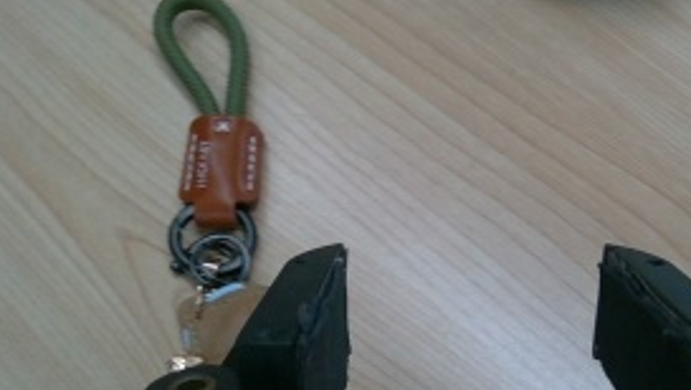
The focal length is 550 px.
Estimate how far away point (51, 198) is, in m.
0.19
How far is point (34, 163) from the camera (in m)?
0.20
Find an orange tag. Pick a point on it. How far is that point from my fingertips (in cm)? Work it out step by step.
Where the fingertips would meet: at (470, 287), depth ≈ 11.2 cm
Orange tag: at (224, 148), depth ≈ 18.6 cm
Forward = object depth − fingertip depth = 18.6 − 11.2 = 7.4 cm
Right of the fingertips ≈ -7.7 cm
Down from the fingertips ≈ -4.3 cm
Total distance = √(forward² + right² + down²) = √(7.4² + (-7.7)² + (-4.3)²) = 11.5 cm
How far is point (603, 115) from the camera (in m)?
0.21
